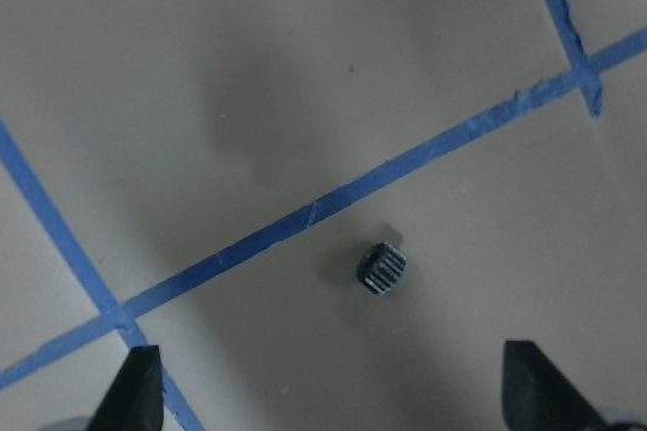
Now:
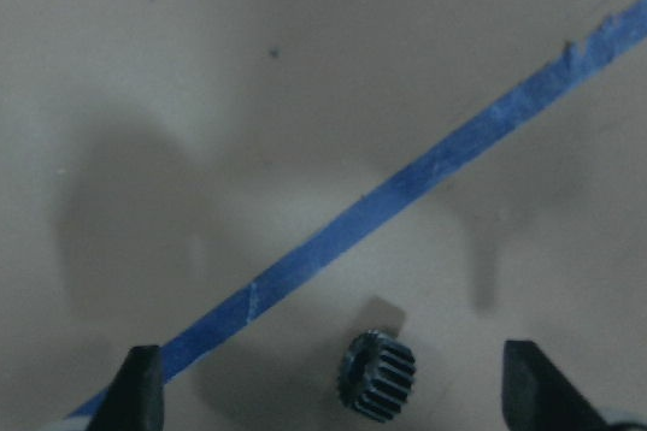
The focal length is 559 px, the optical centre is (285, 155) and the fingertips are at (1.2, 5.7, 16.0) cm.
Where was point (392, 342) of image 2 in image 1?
[393, 250]
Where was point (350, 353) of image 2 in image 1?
[368, 253]
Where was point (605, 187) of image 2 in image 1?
[533, 180]
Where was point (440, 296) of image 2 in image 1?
[424, 230]
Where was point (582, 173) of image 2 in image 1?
[519, 169]
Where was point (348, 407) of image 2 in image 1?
[360, 281]
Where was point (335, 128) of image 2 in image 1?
[377, 118]
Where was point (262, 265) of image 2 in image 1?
[321, 192]
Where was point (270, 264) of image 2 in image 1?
[326, 192]
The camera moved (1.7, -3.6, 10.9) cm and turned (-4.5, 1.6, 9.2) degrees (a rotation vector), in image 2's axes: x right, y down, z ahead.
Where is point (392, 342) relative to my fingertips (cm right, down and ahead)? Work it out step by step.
Match in image 1: (393, 250)
Lens distortion: small
Without the rotation = (393, 250) rotated by (4.5, -1.6, -9.2) degrees = (386, 188)
Parallax in y = 188 - 342 = -154 px
Pixels from centre = 188 - 155 = 33 px
Depth = (focal length * move down - pixels from centre * move ahead) / parallax = (559 * (-3.6) - 33 * 10.9) / (-154) = (-2012.4 - 359.7) / (-154) = -2372.1 / (-154) = 15.4 cm
Right of the camera = (x - centre x) * depth / focal length = (392 - 285) * 15.4 / 559 = 2.9 cm
Down from the camera = (y - centre y) * depth / focal length = (342 - 155) * 15.4 / 559 = 5.2 cm
From the fingertips = (right, down, depth) - fingertips = (2.9, 5.2, 15.4) - (1.2, 5.7, 16.0) = (1.7, -0.5, -0.6) cm
Between the fingers? yes
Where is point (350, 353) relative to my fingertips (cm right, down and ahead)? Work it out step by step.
Match in image 1: (368, 253)
Lens distortion: small
Without the rotation = (368, 253) rotated by (4.5, -1.6, -9.2) degrees = (362, 195)
Parallax in y = 195 - 353 = -158 px
Pixels from centre = 195 - 155 = 40 px
Depth = (focal length * move down - pixels from centre * move ahead) / parallax = (559 * (-3.6) - 40 * 10.9) / (-158) = (-2012.4 - 436) / (-158) = -2448.4 / (-158) = 15.5 cm
Right of the camera = (x - centre x) * depth / focal length = (350 - 285) * 15.5 / 559 = 1.8 cm
Down from the camera = (y - centre y) * depth / focal length = (353 - 155) * 15.5 / 559 = 5.5 cm
From the fingertips = (right, down, depth) - fingertips = (1.8, 5.5, 15.5) - (1.2, 5.7, 16.0) = (0.6, -0.2, -0.5) cm
Between the fingers? yes
